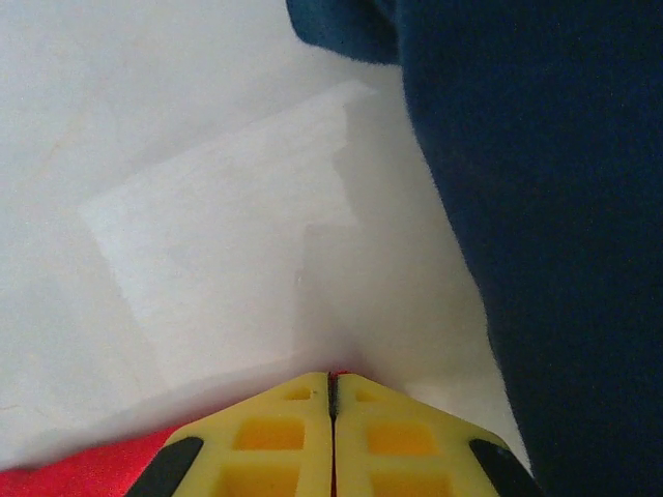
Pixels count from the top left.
In the real scene, the spot at <361, 449> and the spot at <633, 226> are separated by 4.7 cm, point to point.
The spot at <502, 357> appears at a camera distance of 6.3 cm.
For the spot at <174, 181> versus the spot at <633, 226>, closer to the camera is the spot at <633, 226>.
The distance from the camera to the spot at <41, 137> is 9.7 cm.
